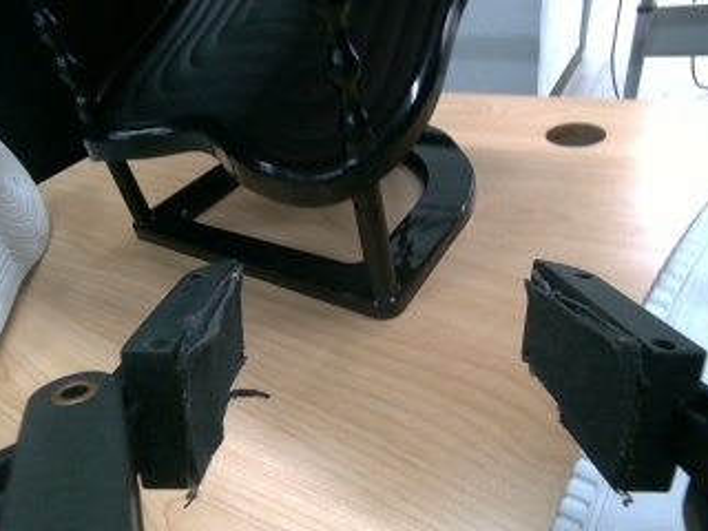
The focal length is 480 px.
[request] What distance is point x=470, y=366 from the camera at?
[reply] Relative to the camera, point x=470, y=366 sits at a depth of 0.257 meters.
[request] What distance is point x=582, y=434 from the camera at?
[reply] Relative to the camera, point x=582, y=434 sits at a depth of 0.086 meters.
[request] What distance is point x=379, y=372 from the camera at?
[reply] Relative to the camera, point x=379, y=372 sits at a depth of 0.265 meters.
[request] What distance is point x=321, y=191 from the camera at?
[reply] Relative to the camera, point x=321, y=191 sits at a depth of 0.237 meters.
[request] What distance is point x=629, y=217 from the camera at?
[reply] Relative to the camera, point x=629, y=217 sits at a depth of 0.330 meters.
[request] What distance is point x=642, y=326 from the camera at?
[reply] Relative to the camera, point x=642, y=326 sits at a depth of 0.076 meters.
